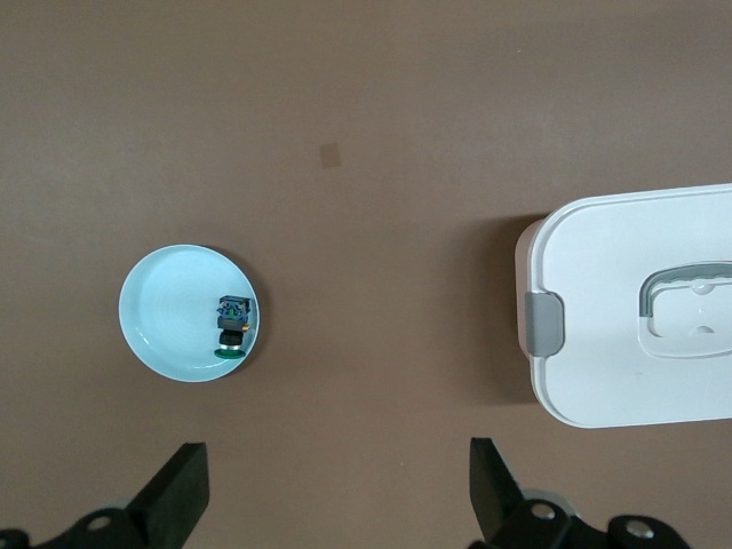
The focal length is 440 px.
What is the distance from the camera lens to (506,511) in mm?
112

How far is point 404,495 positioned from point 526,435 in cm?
19.5

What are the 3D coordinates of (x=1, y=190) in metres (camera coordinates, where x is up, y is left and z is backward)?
(0.115, 0.477, -0.570)

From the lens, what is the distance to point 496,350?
1.970ft

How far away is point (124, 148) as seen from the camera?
0.561 metres

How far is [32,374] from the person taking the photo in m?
0.609

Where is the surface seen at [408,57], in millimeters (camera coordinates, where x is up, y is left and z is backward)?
(273, -48, -543)

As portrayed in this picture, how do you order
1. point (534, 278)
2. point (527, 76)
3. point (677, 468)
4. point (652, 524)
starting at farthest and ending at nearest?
point (677, 468)
point (527, 76)
point (534, 278)
point (652, 524)

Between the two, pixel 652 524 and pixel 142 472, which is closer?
pixel 652 524

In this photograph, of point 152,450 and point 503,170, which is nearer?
point 503,170

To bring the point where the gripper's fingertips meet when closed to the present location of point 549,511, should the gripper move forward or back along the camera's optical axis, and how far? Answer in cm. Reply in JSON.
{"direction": "back", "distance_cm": 6.2}

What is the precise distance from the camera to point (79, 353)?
1.982ft

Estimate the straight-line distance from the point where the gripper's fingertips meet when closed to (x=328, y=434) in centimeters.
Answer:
48.4

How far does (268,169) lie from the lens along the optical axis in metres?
0.564

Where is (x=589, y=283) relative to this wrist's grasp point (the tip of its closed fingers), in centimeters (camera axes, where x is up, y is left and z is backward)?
(5.9, -22.4, -26.5)

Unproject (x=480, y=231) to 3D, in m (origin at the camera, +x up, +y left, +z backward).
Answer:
(0.062, -0.144, -0.575)

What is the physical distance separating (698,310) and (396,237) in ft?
1.099

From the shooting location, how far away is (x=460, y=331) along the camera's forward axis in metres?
0.596

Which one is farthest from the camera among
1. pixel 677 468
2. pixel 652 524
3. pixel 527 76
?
pixel 677 468

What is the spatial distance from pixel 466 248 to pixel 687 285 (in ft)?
0.795

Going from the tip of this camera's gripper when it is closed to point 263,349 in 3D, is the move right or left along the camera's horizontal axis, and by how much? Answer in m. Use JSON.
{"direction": "left", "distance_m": 0.133}

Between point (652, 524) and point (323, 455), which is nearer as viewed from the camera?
point (652, 524)

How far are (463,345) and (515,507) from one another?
49.8 centimetres

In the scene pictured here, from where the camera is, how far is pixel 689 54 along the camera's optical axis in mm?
539

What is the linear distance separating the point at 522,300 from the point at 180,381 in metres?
0.462

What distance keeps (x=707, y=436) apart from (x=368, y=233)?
0.553 m

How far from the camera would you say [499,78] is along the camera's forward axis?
545 mm
